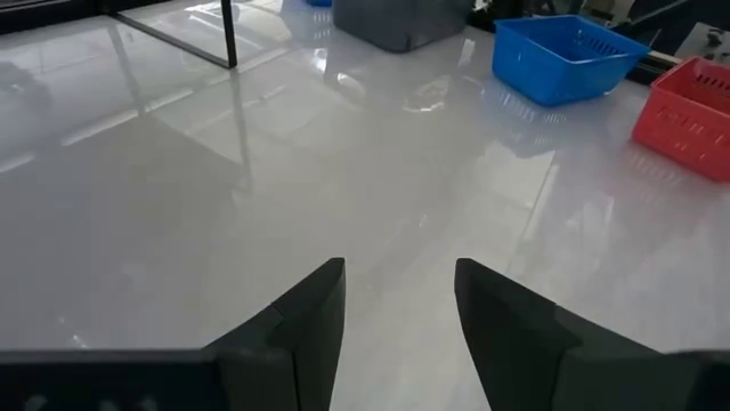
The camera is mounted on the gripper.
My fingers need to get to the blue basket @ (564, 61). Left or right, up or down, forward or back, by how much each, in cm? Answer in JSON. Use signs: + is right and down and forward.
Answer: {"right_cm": 18.8, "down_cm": -7.0, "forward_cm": 30.7}
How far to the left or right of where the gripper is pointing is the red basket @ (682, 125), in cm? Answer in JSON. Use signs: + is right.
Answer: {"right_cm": 28.8}
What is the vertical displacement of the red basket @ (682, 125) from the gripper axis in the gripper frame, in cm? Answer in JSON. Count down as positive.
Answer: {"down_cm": -1.2}
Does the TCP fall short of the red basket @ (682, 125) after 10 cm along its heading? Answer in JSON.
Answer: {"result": true}
